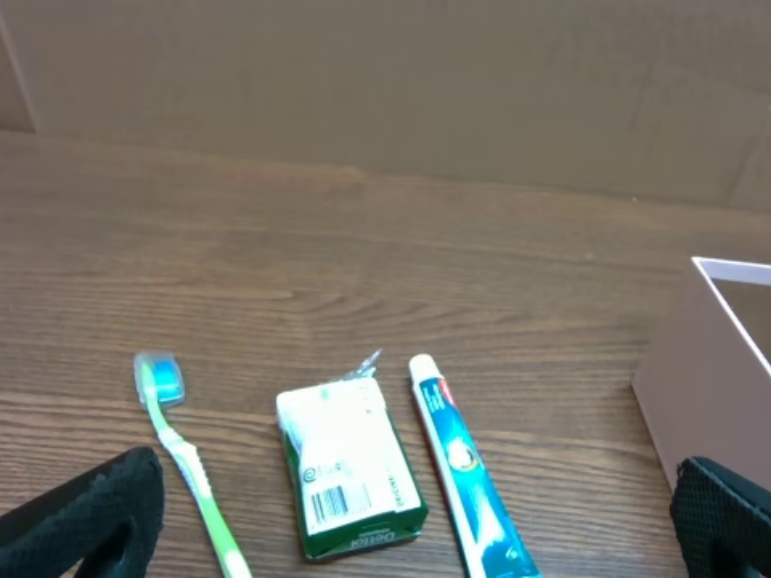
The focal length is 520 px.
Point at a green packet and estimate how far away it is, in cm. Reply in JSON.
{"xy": [349, 472], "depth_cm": 24.2}
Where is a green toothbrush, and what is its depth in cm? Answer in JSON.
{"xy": [182, 458], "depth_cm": 26.3}
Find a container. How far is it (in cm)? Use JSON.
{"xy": [712, 419], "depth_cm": 25.4}
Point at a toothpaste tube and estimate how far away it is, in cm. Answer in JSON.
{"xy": [460, 466], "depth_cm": 26.6}
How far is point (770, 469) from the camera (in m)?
0.211
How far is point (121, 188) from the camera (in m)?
0.500
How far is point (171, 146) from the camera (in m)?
0.584
